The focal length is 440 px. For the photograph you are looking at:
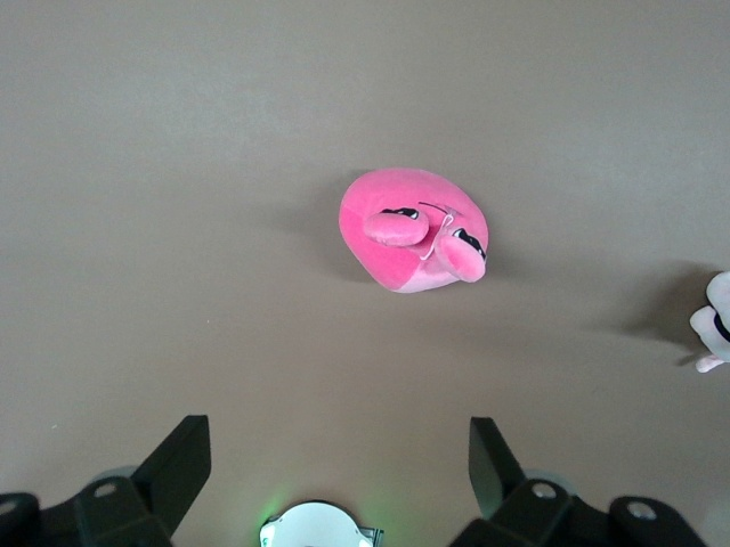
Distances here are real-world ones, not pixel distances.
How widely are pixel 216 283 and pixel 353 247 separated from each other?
23.1 cm

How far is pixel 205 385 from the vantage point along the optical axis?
2.180 feet

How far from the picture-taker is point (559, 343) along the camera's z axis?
625 mm

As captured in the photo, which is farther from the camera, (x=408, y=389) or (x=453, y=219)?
(x=408, y=389)

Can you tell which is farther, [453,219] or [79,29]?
[79,29]

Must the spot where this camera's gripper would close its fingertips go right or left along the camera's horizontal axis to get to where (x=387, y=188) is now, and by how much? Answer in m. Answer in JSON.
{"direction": "right", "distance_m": 0.031}

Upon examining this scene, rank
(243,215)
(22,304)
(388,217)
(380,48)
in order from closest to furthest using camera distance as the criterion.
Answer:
(388,217)
(380,48)
(243,215)
(22,304)

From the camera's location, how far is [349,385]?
65.4 centimetres

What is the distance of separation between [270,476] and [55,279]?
43.8 centimetres

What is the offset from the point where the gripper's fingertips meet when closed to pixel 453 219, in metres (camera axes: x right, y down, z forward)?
(0.096, -0.122, 0.282)

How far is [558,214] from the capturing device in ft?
1.922

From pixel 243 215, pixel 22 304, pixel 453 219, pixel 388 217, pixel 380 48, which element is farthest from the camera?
pixel 22 304

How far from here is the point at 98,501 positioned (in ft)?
0.329

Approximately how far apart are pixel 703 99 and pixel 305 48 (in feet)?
1.649

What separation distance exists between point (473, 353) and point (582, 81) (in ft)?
1.258

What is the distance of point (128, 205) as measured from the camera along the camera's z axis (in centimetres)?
60.9

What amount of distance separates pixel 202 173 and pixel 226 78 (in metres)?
0.127

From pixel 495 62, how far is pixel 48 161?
0.610 meters

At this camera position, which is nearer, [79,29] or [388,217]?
[388,217]

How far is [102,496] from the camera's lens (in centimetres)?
10.2

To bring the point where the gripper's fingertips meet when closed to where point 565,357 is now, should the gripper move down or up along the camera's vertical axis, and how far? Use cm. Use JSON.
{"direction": "down", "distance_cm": 5.1}

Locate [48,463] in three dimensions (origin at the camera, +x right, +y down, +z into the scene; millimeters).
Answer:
(-516, 299, 707)

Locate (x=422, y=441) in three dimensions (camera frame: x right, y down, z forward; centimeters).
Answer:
(8.2, 24.8, 66.9)

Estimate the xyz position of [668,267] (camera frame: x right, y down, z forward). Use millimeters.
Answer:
(408, -15, 595)

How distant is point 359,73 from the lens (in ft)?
1.833

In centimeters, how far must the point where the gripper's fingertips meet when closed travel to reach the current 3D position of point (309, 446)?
55.7

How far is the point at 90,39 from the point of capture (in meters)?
0.564
